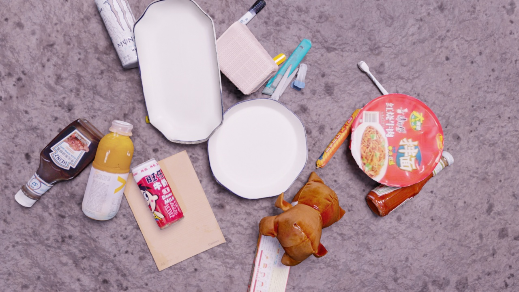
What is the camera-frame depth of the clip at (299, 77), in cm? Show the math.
Opposite edges: (306, 65), (296, 89)
Physical size across the line of sight: about 5.6 cm
Size in the image = sqrt((306 - 296)^2 + (89 - 65)^2) = 26 px
Focal length: about 370 px
Distance = focal length * physical size / size in the image = 370 * 5.6 / 26 = 79.7 cm
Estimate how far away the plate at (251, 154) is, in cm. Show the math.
Opposite edges: (259, 98), (258, 199)
Physical size across the line of sight: about 20.6 cm
Size in the image = sqrt((259 - 258)^2 + (199 - 98)^2) = 101 px
Distance = focal length * physical size / size in the image = 370 * 20.6 / 101 = 75.5 cm
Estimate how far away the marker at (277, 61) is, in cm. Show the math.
Opposite edges: (282, 53), (249, 94)
Physical size across the line of sight: about 11.1 cm
Size in the image = sqrt((282 - 249)^2 + (94 - 53)^2) = 53 px
Distance = focal length * physical size / size in the image = 370 * 11.1 / 53 = 77.5 cm
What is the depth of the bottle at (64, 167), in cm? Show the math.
Opposite edges: (19, 203), (95, 127)
Physical size across the line of sight: about 20.9 cm
Size in the image = sqrt((95 - 19)^2 + (203 - 127)^2) = 107 px
Distance = focal length * physical size / size in the image = 370 * 20.9 / 107 = 72.3 cm
